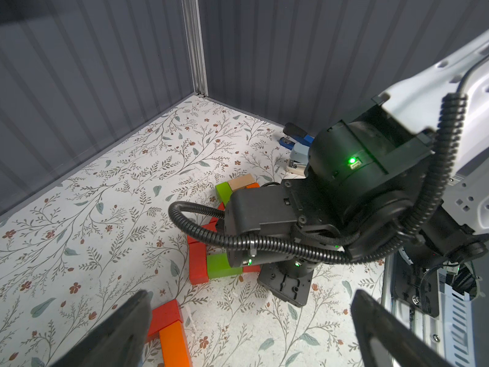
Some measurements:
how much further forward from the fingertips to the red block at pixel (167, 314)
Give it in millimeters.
127 millimeters
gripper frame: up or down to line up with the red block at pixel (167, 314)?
down
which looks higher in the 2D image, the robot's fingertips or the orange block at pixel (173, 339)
the robot's fingertips
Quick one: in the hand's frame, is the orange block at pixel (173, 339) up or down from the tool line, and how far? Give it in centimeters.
down by 22 centimeters
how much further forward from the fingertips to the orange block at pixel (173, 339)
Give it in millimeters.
100 millimeters
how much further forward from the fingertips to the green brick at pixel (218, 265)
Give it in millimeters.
192 millimeters
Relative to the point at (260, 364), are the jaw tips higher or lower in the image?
higher
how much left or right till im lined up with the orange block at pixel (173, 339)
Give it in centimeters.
left by 11 centimeters
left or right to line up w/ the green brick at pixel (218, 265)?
left
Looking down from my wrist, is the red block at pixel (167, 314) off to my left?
yes
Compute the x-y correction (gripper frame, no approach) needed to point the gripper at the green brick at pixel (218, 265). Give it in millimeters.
left by 54 millimeters and down by 188 millimeters
